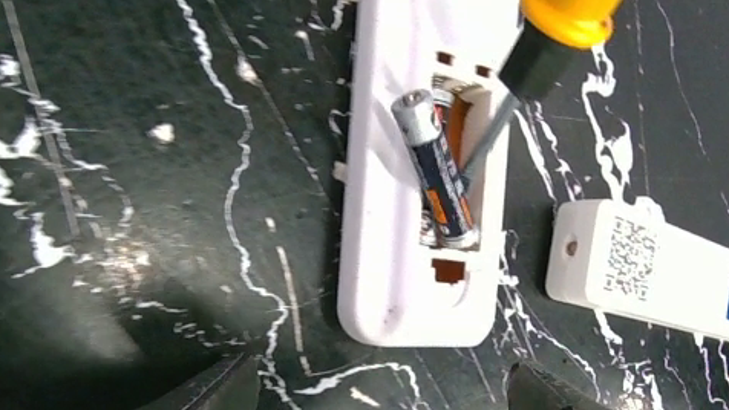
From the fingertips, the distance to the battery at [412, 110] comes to 6.4 cm.
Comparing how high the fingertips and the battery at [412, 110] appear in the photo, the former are lower.
